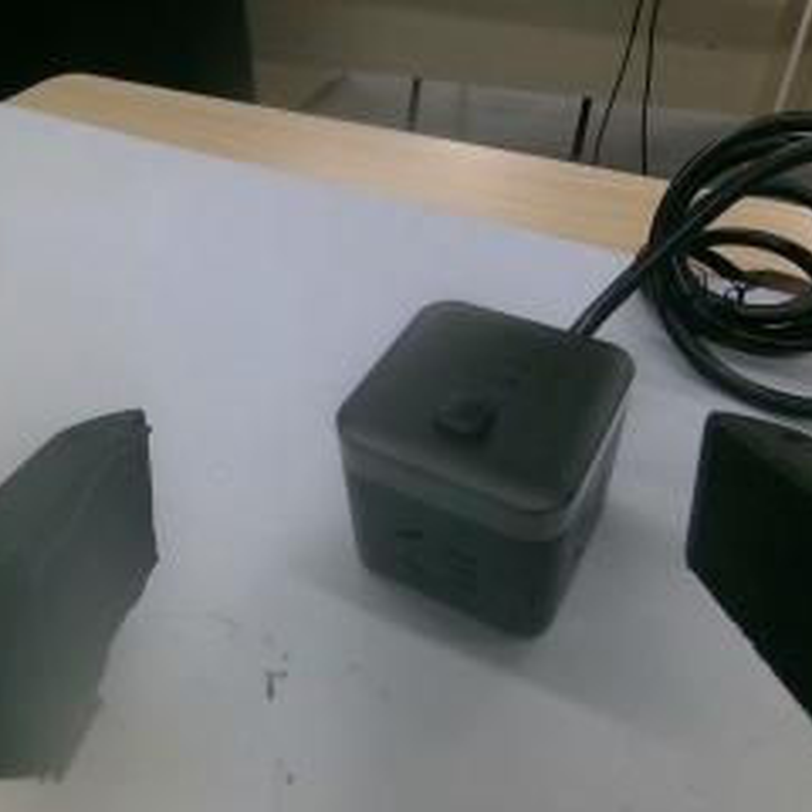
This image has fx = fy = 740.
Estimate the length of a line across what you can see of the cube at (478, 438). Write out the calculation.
Physical size ~ 7.8 cm
Opposite edges: (418, 590), (526, 320)
Apparent size = sqrt((526 - 418)**2 + (590 - 320)**2) = 291 px
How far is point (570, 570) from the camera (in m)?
0.190
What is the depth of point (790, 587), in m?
0.081
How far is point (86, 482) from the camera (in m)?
0.078
